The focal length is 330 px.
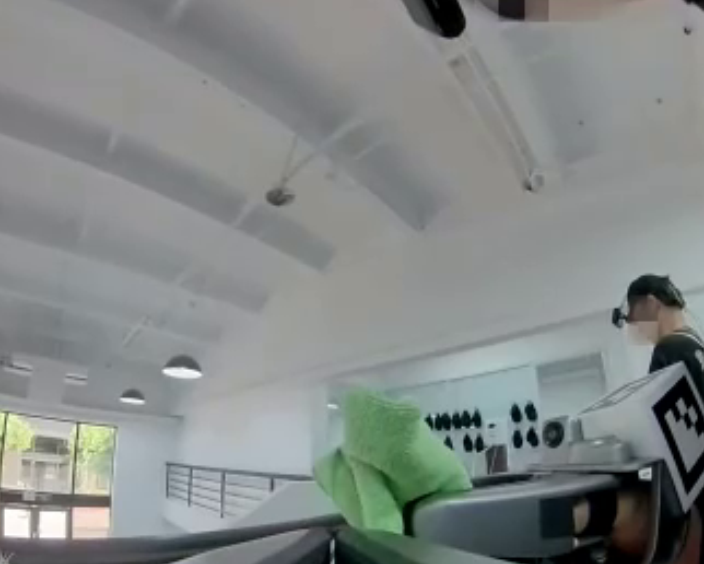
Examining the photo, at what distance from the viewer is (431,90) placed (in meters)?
2.29

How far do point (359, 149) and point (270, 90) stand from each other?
2.717 feet

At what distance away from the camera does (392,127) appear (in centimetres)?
258.0

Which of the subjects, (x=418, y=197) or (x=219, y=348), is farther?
(x=219, y=348)

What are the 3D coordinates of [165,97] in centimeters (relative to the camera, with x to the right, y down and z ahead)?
(-131.5, -143.2, 221.2)

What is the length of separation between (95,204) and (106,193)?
207mm

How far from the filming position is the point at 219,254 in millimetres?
3686

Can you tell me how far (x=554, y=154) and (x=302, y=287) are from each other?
9.925 ft

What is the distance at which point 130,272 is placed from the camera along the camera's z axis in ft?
11.37

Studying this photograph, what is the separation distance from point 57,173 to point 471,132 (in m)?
3.48

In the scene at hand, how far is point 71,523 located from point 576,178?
8.05 metres

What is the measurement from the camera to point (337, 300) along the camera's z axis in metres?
3.82

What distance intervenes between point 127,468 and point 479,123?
6.50m

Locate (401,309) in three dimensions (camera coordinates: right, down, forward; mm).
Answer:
(487, 260, 3296)

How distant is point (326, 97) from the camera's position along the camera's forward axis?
7.740 ft

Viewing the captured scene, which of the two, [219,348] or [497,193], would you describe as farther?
[219,348]

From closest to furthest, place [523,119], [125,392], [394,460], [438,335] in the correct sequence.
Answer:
[394,460] → [523,119] → [438,335] → [125,392]

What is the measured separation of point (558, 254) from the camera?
2606mm

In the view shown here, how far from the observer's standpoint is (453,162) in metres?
2.83

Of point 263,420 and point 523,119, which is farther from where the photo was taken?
point 263,420

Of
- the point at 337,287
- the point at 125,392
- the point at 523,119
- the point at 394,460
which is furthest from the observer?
the point at 125,392

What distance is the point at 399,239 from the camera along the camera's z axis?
3608 millimetres

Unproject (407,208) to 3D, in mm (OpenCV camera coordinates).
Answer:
(529, -707, 3255)
